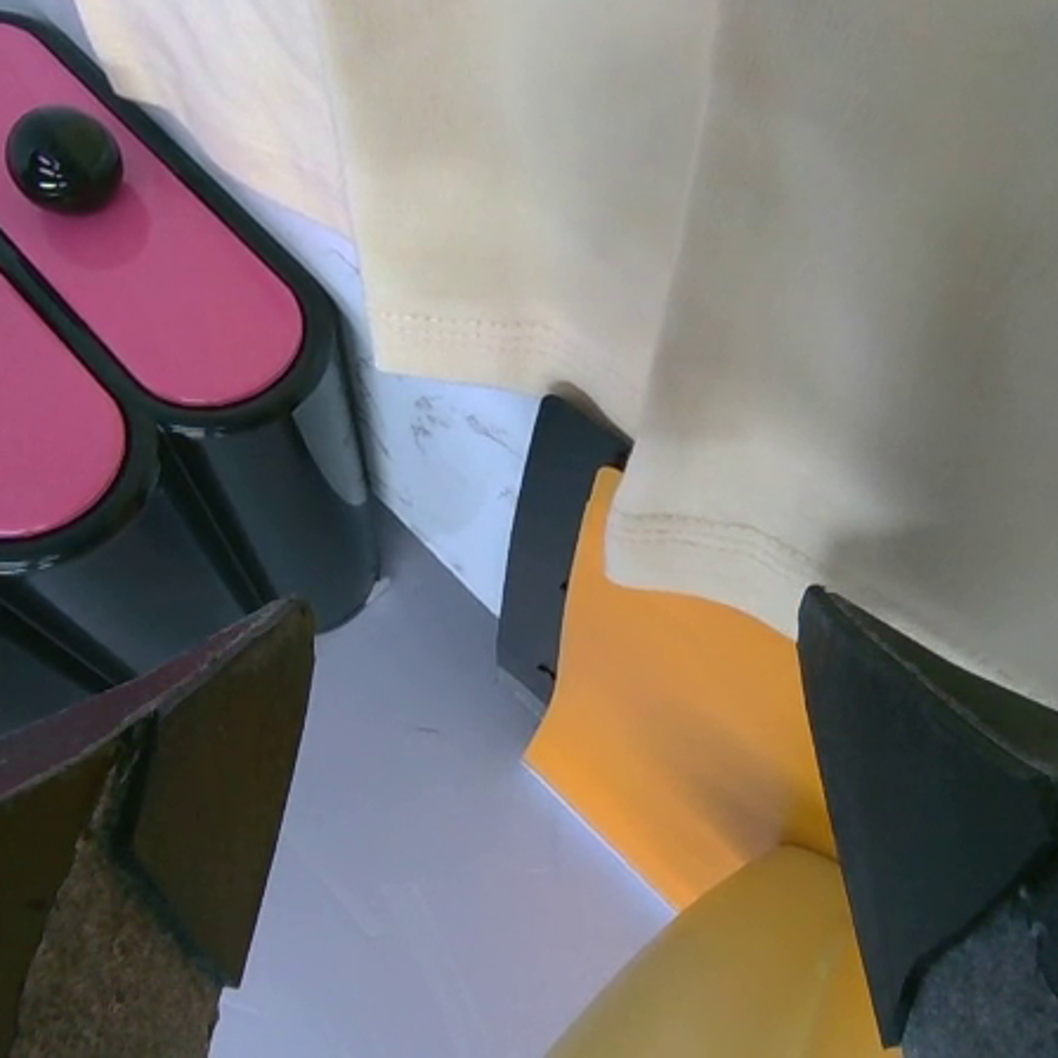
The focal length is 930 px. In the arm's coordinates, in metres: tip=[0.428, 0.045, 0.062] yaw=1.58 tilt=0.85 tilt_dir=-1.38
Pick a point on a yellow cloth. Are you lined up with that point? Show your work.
Yellow cloth: at (910, 225)
Going straight down, the gripper lands at: (662, 519)
Gap right in the image ~ 0.014 m
Gap up in the image ~ 0.062 m
Image right, in the arm's axes = (cos(yaw), sin(yaw)) = (cos(1.58), sin(1.58)) = (-0.009, 1.000)
Image up, in the arm's axes = (-sin(yaw), cos(yaw)) = (-1.000, -0.009)
Move = gap right * image right + gap up * image up = 0.014 * (-0.009, 1.000) + 0.062 * (-1.000, -0.009) = (-0.062, 0.013) m
Target = tip + move = (0.428, 0.045) + (-0.062, 0.013) = (0.366, 0.058) m
Length of the move = sqrt((-0.062)**2 + 0.013**2) = 0.063 m
Lined up (within 0.02 m)? 0.063 >= 0.02, so no
